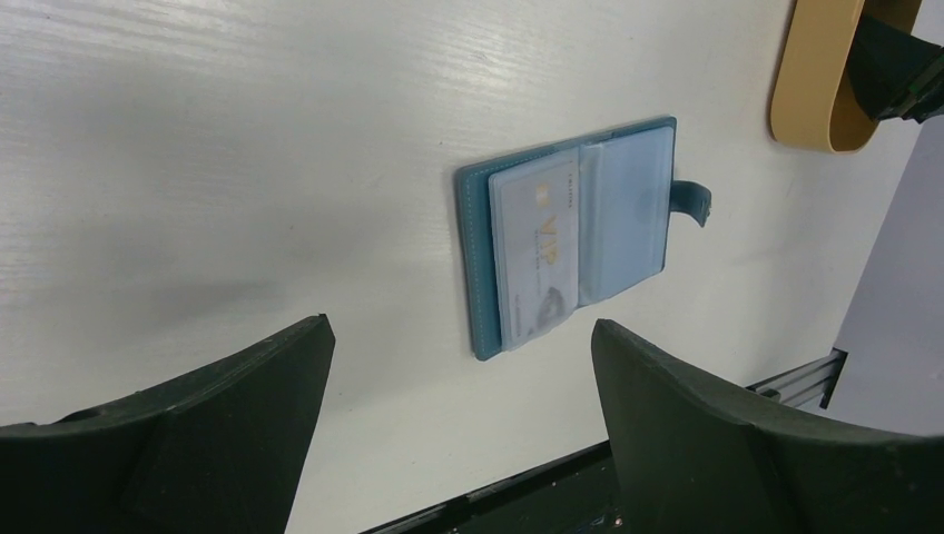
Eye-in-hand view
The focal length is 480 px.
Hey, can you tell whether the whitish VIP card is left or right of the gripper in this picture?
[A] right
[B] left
A

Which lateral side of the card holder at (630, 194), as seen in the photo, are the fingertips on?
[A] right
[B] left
B

